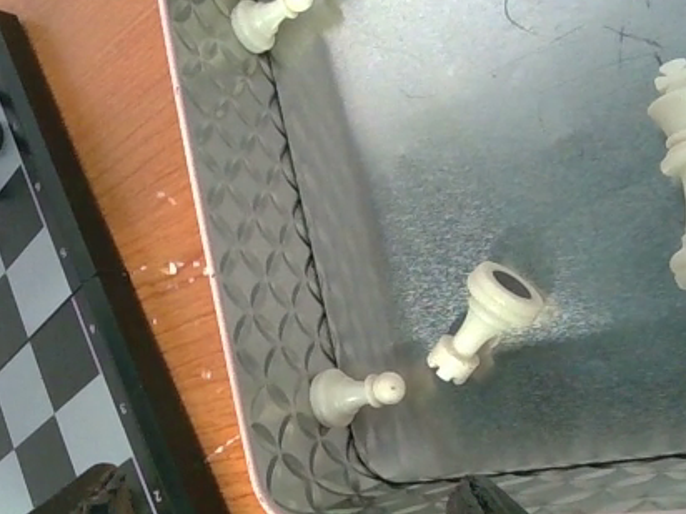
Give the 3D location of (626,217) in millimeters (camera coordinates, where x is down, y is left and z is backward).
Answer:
(-9, -62, -150)

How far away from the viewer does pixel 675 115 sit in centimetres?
13.6

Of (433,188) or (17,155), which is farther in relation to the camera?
(17,155)

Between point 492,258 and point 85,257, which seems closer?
point 492,258

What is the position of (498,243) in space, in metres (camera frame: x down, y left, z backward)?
(-0.003, -0.038, -0.165)

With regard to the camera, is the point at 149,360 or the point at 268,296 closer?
the point at 268,296

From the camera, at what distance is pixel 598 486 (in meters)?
0.13

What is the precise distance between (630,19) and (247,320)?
4.35 inches

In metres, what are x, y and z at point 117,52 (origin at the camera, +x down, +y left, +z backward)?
(-0.080, 0.088, -0.248)

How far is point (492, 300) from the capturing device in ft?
0.48

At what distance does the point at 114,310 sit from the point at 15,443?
0.254 ft

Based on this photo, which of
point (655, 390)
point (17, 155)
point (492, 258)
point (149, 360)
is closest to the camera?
point (655, 390)

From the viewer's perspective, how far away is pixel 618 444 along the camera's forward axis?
0.484 feet

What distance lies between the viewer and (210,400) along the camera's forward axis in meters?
0.21

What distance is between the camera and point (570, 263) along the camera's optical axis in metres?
0.15

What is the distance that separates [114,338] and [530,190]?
0.14 meters

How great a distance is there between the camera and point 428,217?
174 mm

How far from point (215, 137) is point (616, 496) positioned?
121 mm

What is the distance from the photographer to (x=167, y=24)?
16.4cm

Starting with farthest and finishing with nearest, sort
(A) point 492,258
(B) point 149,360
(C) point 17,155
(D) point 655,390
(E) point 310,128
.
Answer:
1. (C) point 17,155
2. (B) point 149,360
3. (E) point 310,128
4. (A) point 492,258
5. (D) point 655,390

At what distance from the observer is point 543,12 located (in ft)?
0.53

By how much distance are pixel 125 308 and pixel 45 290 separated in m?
0.04
